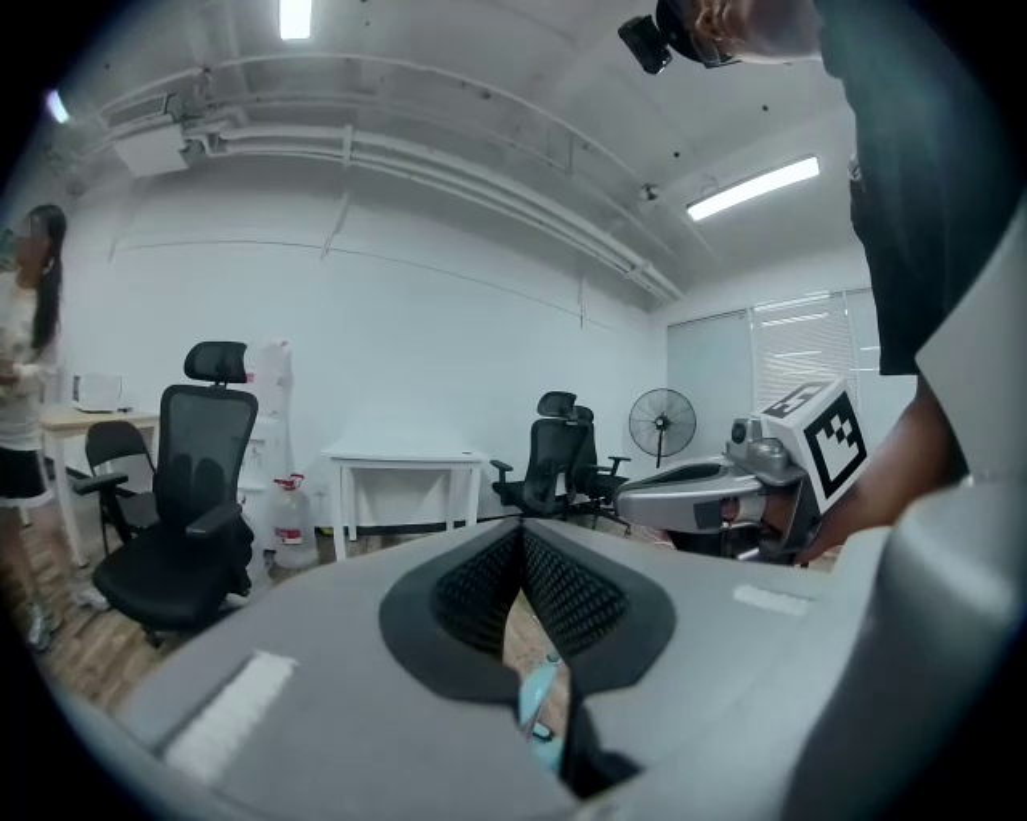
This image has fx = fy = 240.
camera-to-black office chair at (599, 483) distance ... 1.924 meters
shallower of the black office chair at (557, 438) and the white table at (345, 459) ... The white table
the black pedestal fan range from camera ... 2.322 meters
